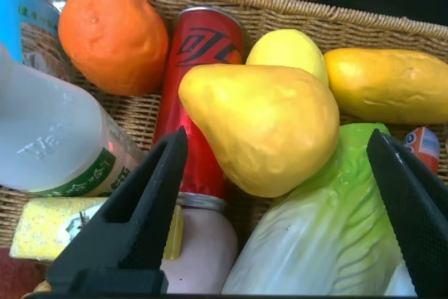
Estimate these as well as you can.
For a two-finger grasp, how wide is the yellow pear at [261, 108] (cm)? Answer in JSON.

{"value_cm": 6.7}

